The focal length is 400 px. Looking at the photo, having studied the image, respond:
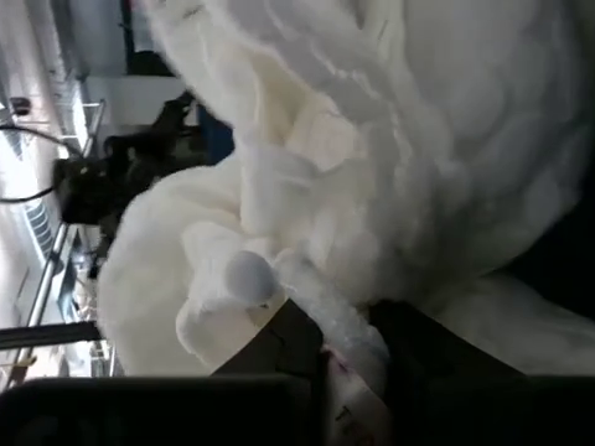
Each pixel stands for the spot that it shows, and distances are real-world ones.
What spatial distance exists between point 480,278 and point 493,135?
43 mm

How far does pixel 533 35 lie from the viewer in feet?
0.316

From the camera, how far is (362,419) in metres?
0.068

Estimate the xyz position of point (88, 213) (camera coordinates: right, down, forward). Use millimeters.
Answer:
(-243, -11, 462)

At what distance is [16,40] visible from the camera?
11.146ft

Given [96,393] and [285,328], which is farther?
[285,328]

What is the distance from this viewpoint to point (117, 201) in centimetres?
46.3

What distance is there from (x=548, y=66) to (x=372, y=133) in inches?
1.87

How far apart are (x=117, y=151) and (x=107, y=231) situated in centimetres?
10.6

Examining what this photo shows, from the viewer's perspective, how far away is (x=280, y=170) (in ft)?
0.330

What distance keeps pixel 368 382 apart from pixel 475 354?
1.9cm

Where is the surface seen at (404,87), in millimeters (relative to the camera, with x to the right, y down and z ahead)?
(27, -34, 99)

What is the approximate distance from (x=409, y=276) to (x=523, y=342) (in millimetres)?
41

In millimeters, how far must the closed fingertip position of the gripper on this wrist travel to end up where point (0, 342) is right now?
815

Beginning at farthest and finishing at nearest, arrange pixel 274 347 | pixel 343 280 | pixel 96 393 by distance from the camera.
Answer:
1. pixel 343 280
2. pixel 274 347
3. pixel 96 393

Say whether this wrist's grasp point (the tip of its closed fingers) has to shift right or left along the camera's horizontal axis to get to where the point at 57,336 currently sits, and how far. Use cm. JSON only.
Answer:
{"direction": "left", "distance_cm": 45.3}

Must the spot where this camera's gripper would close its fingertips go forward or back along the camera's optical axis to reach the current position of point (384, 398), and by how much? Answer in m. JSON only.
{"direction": "back", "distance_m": 0.037}

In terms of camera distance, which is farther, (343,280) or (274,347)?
(343,280)

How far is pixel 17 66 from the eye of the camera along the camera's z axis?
346.0 cm

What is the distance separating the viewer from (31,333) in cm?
71.5

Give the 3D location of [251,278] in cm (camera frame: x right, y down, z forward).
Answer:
(-1.0, 1.2, 9.0)

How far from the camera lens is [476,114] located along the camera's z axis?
9.6 centimetres

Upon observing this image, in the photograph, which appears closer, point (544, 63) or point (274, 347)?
point (274, 347)

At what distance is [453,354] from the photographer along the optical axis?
6.2cm

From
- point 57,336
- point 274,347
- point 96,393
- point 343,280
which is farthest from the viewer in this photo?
point 57,336

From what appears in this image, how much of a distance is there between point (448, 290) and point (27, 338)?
0.822 meters

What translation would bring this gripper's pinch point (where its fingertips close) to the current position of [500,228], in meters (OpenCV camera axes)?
(0.045, -0.018, 0.000)
